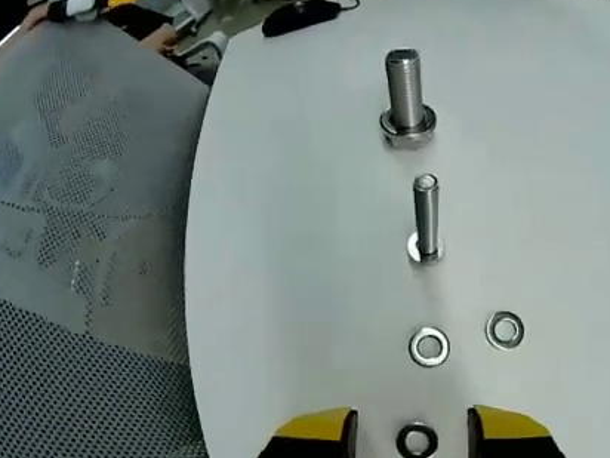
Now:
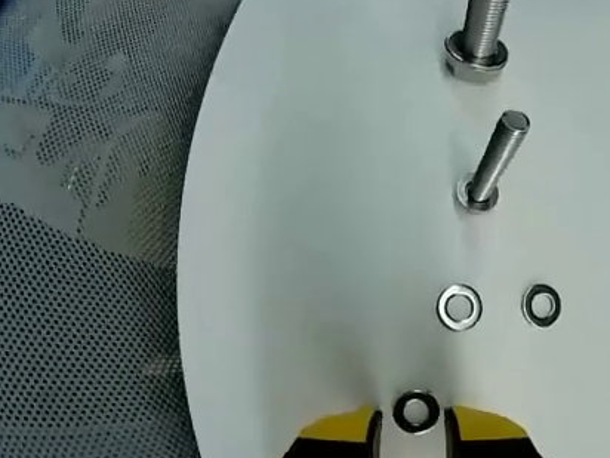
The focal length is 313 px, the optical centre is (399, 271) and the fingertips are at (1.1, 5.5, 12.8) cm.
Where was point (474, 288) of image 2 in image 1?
[440, 328]
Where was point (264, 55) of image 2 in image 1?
[233, 156]
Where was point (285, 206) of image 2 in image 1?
[269, 289]
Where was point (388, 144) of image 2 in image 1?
[345, 220]
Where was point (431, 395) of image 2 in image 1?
[427, 426]
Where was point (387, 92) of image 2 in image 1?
[338, 175]
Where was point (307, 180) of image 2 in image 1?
[283, 263]
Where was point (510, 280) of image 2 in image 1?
[471, 315]
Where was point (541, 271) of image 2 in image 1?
[499, 301]
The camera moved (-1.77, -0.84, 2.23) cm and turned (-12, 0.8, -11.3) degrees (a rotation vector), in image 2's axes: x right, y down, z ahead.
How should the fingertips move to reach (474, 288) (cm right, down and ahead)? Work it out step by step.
In image 1: (440, 328)
Lens distortion: small
Corrected for the turn = (440, 328) rotated by (12, -0.8, 11.3) degrees = (430, 269)
Disparity in x = 430 - 474 = -44 px
Pixels from centre = 430 - 399 = 31 px
Depth = (focal length × move right - pixels from centre × move ahead) / disparity = (313 × (-1.77) - 31 × 2.23) / (-44) = (-554.01 - 69.13) / (-44) = -623.14 / (-44) = 14.2 cm
Right of the camera = (x - centre x) × depth / focal length = (474 - 399) × 14.2 / 313 = 3.4 cm
Down from the camera = (y - centre y) × depth / focal length = (288 - 271) × 14.2 / 313 = 0.8 cm
From the fingertips = (right, down, depth) - fingertips = (3.4, 0.8, 14.2) - (1.1, 5.5, 12.8) = (2.3, -4.7, 1.4) cm
Is that point where the fingertips would close? no
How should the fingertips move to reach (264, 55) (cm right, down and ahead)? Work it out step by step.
In image 1: (233, 156)
Lens distortion: too large to triangulate
Depth ≈ 16.5 cm
Right of the camera ≈ -9.5 cm
Down from the camera ≈ -15.2 cm
From the fingertips = (right, down, depth) - fingertips = (-9.5, -15.2, 16.5) - (1.1, 5.5, 12.8) = (-10.6, -20.7, 3.7) cm
Is that point where the fingertips would close? no
